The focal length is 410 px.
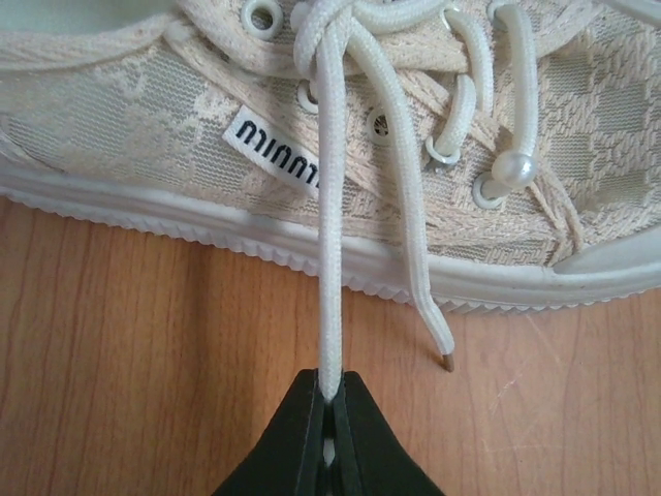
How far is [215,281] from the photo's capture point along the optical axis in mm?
138

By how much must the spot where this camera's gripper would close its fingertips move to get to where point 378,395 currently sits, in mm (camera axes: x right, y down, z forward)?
(17, 15, 43)

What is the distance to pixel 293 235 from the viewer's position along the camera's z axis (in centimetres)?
10.2

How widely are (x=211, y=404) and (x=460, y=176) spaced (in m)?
0.106

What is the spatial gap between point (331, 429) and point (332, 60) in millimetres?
70

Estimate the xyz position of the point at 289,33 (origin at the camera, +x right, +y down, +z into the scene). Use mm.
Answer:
(-8, -45, 83)

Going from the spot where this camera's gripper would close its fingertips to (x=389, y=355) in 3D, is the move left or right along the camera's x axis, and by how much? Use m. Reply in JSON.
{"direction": "right", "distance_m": 0.021}

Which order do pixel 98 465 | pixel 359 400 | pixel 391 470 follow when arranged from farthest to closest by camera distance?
pixel 98 465, pixel 359 400, pixel 391 470

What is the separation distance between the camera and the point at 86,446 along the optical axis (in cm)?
13.0

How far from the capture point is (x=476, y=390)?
140mm

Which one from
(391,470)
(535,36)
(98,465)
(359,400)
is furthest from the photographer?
(98,465)

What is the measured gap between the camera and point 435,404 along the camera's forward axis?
13.9 cm

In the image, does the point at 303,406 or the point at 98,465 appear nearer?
the point at 303,406

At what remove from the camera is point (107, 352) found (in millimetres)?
133

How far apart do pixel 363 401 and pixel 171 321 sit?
0.276 ft

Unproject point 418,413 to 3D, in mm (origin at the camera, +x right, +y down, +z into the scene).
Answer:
(32, 56, 138)

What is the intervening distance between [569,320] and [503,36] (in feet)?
0.333

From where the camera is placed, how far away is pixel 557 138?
107mm

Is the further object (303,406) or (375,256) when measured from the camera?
(375,256)

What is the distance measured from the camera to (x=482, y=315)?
0.143 m

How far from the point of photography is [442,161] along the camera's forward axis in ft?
0.297

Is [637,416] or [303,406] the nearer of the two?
[303,406]

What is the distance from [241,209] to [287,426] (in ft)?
0.178

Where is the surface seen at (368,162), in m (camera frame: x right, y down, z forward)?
(0.009, -0.019, 0.090)

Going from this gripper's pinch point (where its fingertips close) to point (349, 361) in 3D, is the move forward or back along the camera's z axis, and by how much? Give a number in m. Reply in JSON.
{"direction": "forward", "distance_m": 0.043}

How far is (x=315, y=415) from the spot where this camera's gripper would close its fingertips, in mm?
22
